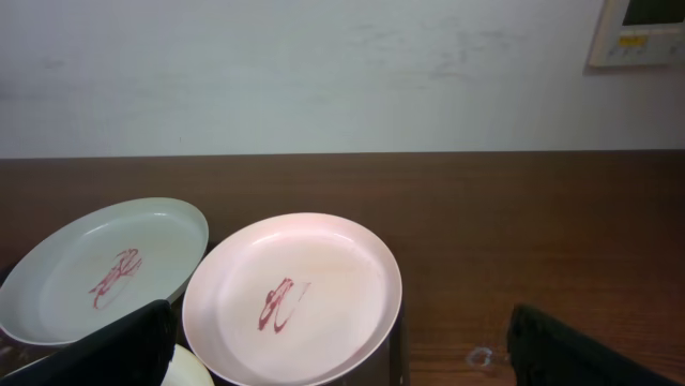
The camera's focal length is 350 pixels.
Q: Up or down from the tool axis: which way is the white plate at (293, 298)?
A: down
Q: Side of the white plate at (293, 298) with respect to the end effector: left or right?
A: left
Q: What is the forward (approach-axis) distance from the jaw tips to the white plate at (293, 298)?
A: ~0.173 m
